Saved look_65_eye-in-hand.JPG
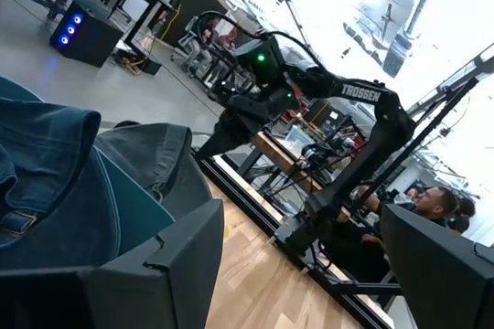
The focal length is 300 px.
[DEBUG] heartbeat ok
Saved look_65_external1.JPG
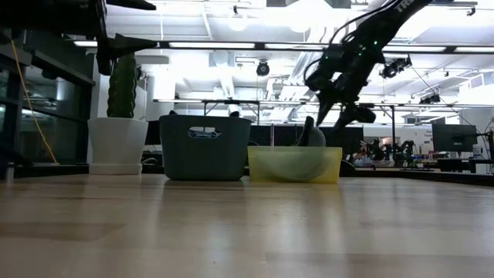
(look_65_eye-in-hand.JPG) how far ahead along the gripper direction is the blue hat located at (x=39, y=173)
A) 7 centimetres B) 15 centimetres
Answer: B
